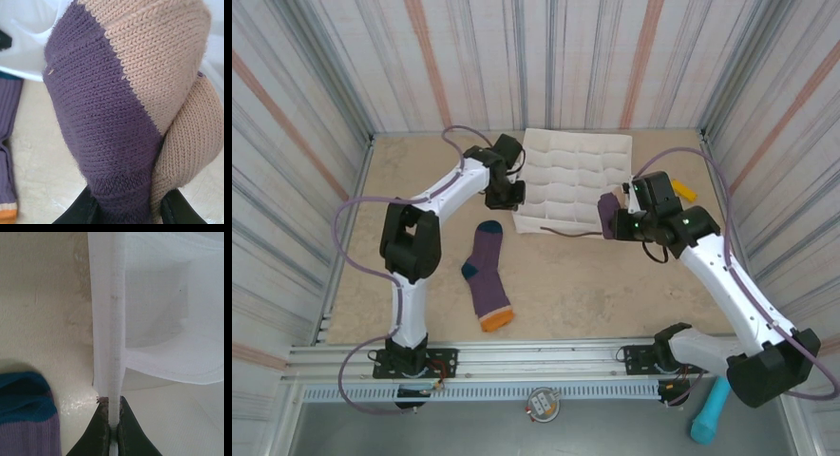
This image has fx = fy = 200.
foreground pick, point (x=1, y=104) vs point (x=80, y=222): Point (x=80, y=222)
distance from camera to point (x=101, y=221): 2.7 inches
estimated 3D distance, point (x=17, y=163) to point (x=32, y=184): 1.9 inches
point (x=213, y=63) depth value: 10.3 inches
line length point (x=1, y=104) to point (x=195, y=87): 15.7 inches
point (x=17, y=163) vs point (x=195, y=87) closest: Point (x=195, y=87)
